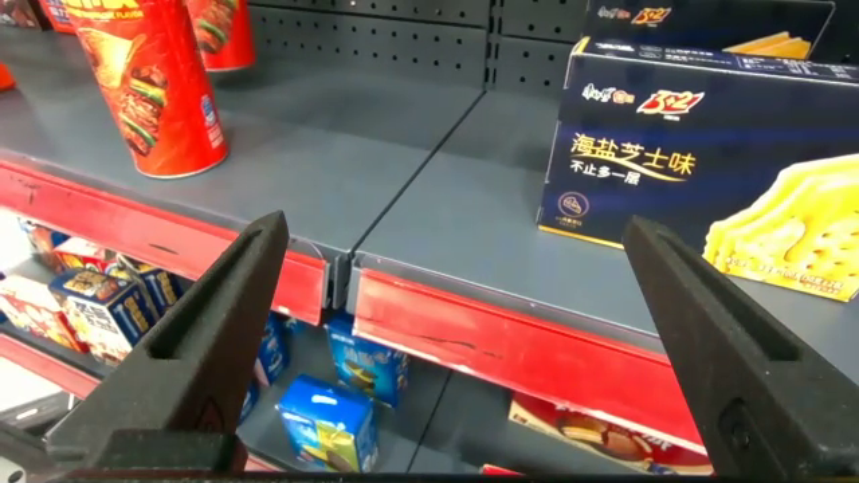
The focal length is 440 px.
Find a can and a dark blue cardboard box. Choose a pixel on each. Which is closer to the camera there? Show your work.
Can: at (136, 32), depth ≈ 27.3 cm
Dark blue cardboard box: at (326, 413), depth ≈ 51.4 cm
Compare the depths: 27.3 < 51.4
Closer to the camera: can
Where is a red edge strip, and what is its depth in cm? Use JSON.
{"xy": [577, 369], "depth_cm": 22.0}
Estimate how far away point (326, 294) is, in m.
0.272
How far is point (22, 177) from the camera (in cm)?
33.9
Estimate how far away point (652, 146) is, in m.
0.220
